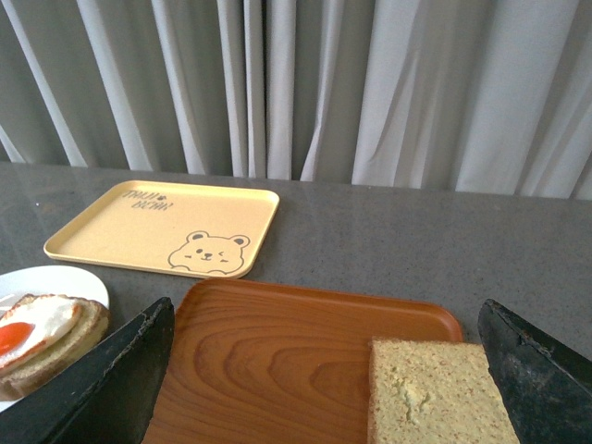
The real-world distance between the surface at 365,18 and the wooden tray located at 277,351 is approximately forty-eight centimetres.
Seen from the camera, the surface at 474,184 lies at a depth of sixty-three centimetres.
Of the wooden tray located at 277,351 and the surface at 330,181, the more remote from the camera is the surface at 330,181.
The surface at 186,206 and the surface at 483,56 sit about fifty-two centimetres from each other.
The surface at 330,181 and the surface at 474,184 are twenty-five centimetres apart.
The surface at 157,177 and the surface at 483,56 differ in depth, and the closer of them is the surface at 483,56.
The z-distance from the camera to the surface at 186,206 is sixty-two centimetres.
